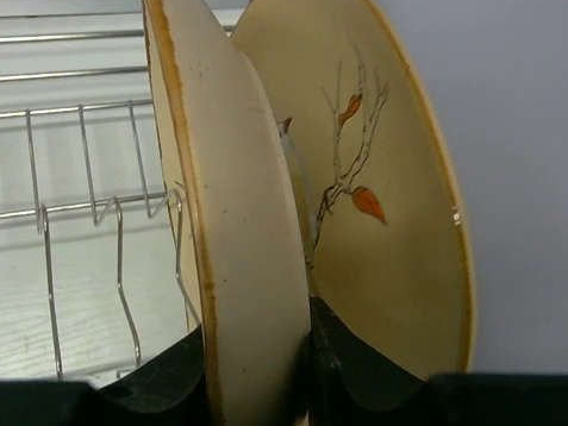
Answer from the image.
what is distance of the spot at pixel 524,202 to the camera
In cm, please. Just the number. 26.2
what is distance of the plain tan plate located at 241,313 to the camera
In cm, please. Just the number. 8.9
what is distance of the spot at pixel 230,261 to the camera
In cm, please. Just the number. 8.8
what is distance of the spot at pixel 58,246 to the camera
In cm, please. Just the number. 28.3
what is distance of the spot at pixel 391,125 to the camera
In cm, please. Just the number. 13.6
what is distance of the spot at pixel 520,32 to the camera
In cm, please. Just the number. 25.2
